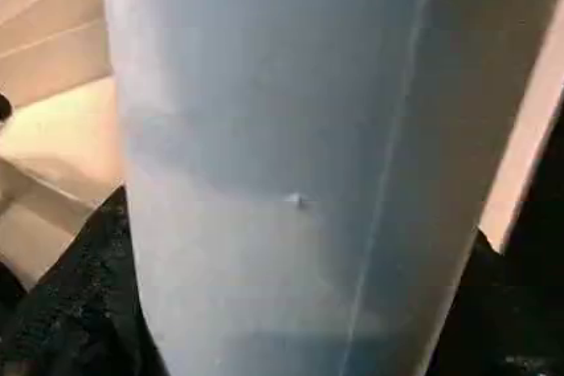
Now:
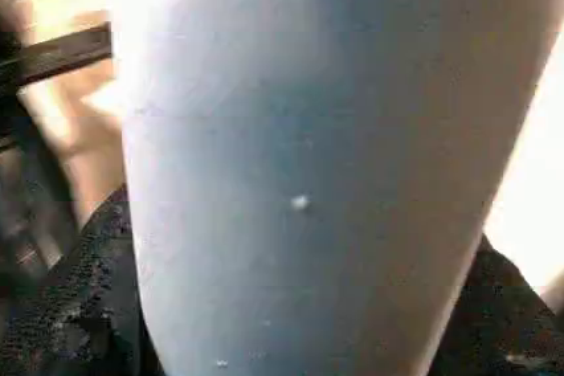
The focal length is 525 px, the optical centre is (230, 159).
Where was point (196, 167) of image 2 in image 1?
moved
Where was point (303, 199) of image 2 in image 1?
moved
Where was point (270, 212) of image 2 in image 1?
moved
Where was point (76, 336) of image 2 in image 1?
on the gripper
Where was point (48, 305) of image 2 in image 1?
on the gripper
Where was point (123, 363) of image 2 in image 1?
on the gripper
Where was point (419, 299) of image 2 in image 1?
on the gripper
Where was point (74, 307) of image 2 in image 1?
on the gripper
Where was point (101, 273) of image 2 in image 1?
on the gripper
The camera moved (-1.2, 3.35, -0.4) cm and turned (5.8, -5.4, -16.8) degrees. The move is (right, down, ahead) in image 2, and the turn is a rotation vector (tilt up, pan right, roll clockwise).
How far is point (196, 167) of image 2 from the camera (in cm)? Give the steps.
Match in image 1: it moved, so can't triangulate
Estimated depth ≈ 5.4 cm
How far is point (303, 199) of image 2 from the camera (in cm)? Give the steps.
Match in image 1: it moved, so can't triangulate
Estimated depth ≈ 5.2 cm
